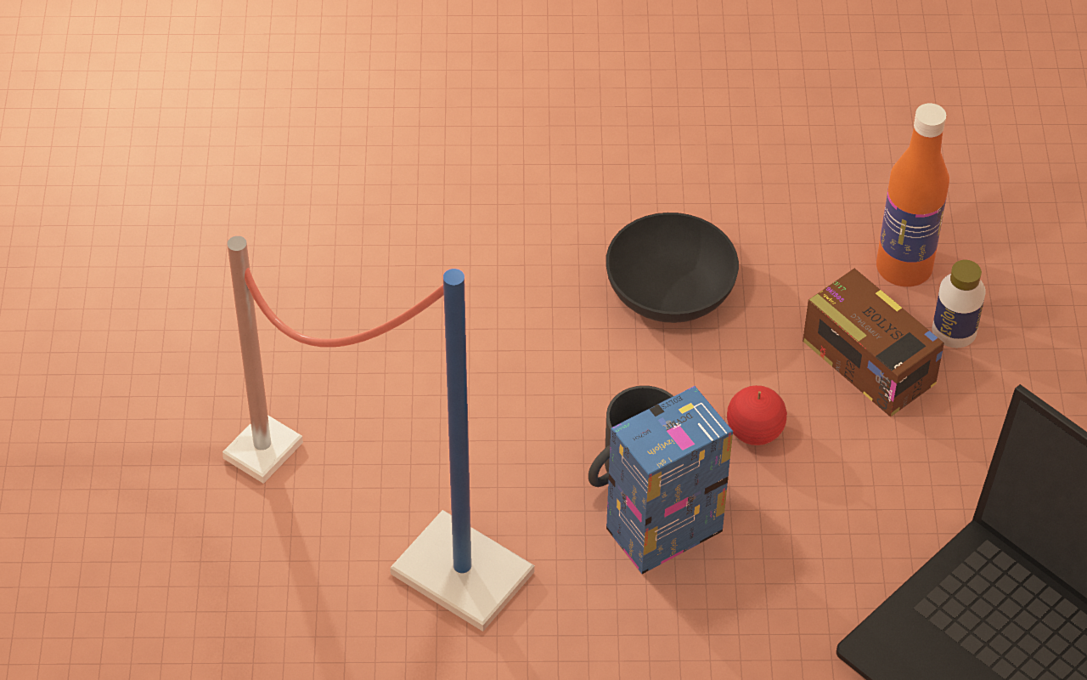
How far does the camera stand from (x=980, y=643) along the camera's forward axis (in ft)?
8.233

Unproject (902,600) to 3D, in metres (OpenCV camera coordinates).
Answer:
(0.342, 0.248, 2.540)

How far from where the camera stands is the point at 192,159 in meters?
2.903

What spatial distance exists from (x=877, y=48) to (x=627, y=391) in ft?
2.053

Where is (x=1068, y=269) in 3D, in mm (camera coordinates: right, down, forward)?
(555, -74, 2814)

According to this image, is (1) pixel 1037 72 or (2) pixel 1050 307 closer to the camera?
(2) pixel 1050 307

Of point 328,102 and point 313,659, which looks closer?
point 313,659

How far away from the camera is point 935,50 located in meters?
3.014

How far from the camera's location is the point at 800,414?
8.832ft

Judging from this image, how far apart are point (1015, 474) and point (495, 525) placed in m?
0.503

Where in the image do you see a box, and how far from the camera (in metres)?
(872, 342), 2.663 metres

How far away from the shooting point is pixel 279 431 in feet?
8.712

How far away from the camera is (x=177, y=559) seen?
257.7 centimetres

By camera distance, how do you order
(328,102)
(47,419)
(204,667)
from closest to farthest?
1. (204,667)
2. (47,419)
3. (328,102)

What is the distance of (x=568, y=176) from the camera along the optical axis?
289.1cm

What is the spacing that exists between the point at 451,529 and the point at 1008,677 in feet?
1.797

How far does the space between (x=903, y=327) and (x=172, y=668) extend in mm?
797

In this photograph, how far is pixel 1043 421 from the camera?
2.454 m
